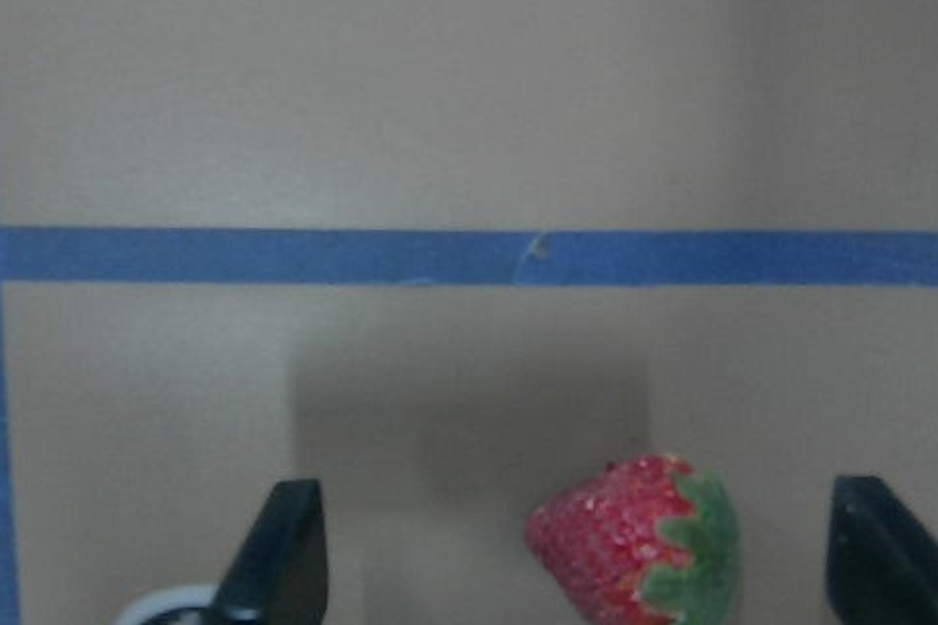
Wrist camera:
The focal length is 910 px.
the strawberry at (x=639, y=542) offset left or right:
10 mm to the right.
